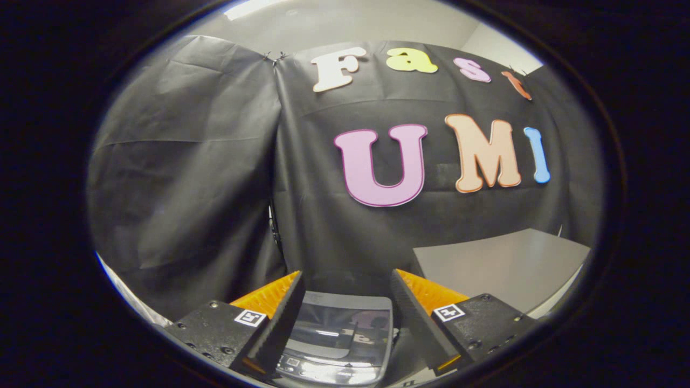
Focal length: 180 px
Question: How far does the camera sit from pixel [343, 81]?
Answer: 541 mm.

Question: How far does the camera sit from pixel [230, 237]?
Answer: 415 mm.

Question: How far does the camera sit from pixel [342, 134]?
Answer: 569 mm.

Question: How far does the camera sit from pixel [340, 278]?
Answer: 625 mm.

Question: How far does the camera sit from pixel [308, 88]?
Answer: 574 mm.

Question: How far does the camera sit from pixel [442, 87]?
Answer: 456 mm.

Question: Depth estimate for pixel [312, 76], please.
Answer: 564 mm.

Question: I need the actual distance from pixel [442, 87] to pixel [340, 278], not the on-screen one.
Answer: 929 mm.

